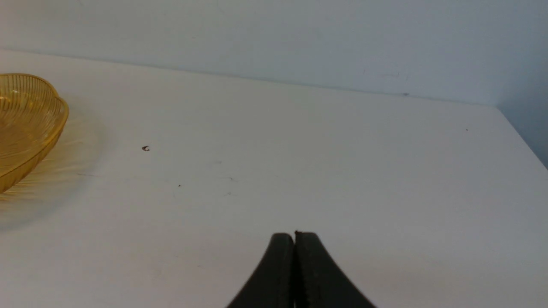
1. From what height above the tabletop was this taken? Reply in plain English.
The camera is at 27.4 centimetres.
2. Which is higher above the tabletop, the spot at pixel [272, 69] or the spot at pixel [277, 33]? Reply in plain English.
The spot at pixel [277, 33] is higher.
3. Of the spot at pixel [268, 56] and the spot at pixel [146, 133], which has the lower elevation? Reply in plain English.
It's the spot at pixel [146, 133].
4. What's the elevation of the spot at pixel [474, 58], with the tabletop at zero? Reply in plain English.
Its height is 7.5 centimetres.
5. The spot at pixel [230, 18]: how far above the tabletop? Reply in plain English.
Its height is 9.0 centimetres.
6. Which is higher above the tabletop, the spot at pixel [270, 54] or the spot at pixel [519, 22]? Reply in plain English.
The spot at pixel [519, 22] is higher.
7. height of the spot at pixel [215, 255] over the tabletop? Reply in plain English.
Its height is 0.0 centimetres.
